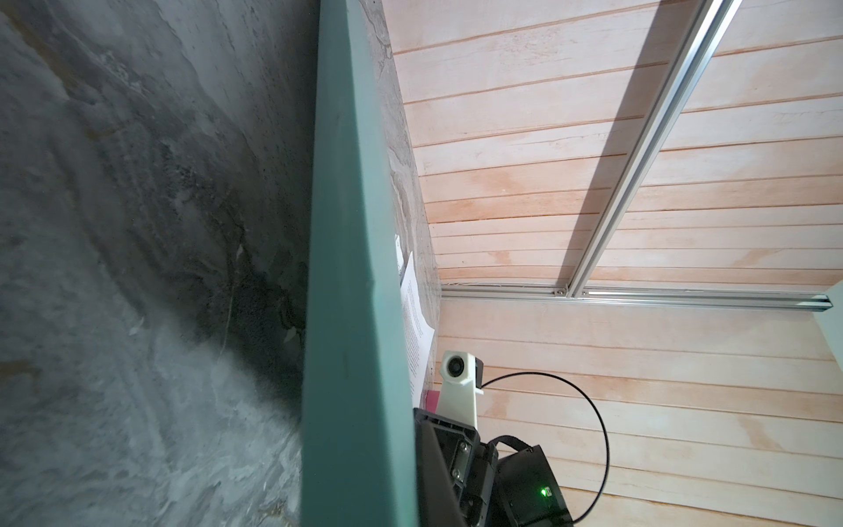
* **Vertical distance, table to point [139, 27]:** 0 cm
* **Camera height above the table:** 12 cm
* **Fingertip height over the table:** 10 cm
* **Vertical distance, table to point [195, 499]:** 0 cm
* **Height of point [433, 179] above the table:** 2 cm
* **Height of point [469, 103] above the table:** 10 cm
